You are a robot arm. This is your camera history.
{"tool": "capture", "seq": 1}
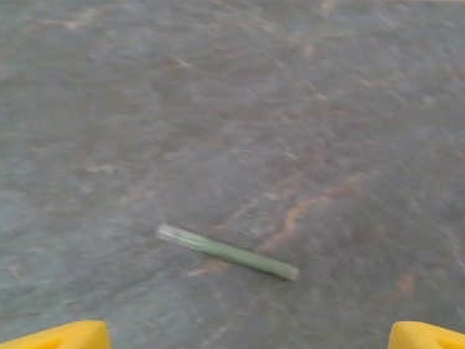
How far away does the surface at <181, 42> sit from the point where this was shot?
50.8 centimetres

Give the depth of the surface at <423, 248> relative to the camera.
44.7 centimetres

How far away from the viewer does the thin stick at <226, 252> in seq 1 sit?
41.2 centimetres

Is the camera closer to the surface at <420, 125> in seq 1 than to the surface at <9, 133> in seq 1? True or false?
False

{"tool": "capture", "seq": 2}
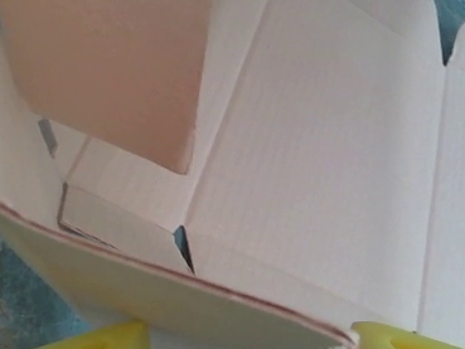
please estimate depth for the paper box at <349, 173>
20.6 centimetres

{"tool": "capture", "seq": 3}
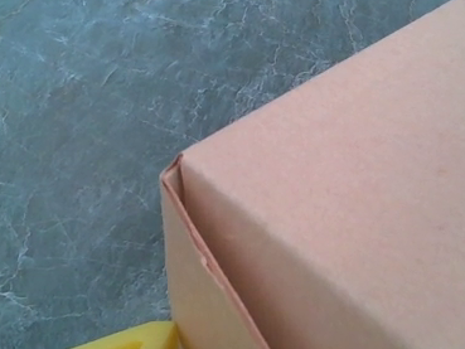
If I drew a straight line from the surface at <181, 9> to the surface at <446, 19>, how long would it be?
15.1 centimetres

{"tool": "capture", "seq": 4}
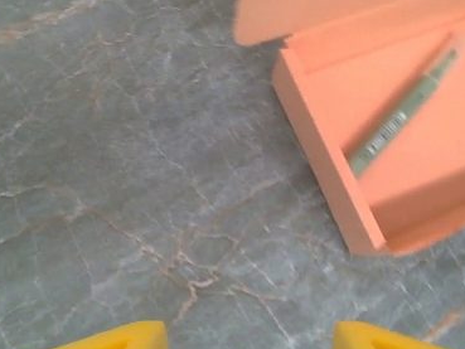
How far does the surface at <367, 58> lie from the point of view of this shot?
27.7 centimetres

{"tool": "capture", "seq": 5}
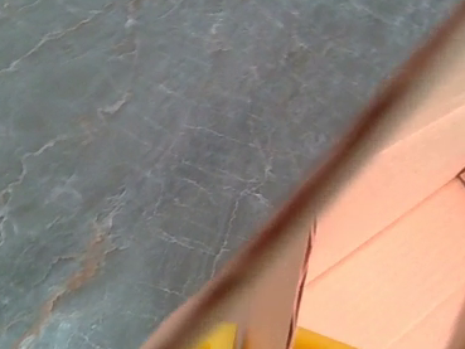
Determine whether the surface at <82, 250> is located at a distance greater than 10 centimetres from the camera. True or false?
True

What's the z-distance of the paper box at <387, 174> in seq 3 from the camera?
6.3 centimetres

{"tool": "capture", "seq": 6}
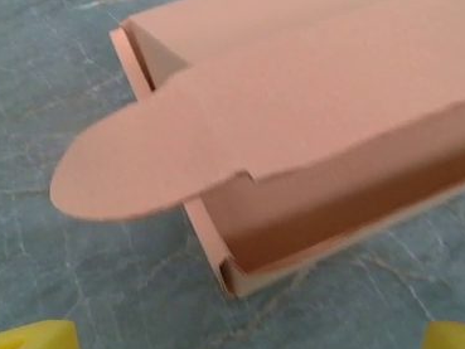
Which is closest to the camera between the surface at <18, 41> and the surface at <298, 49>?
The surface at <298, 49>

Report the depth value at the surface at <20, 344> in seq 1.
8.1 centimetres

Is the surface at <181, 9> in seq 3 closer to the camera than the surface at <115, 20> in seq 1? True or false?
True

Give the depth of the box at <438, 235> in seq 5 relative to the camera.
21.3 centimetres

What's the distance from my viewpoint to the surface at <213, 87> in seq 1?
48.9 centimetres

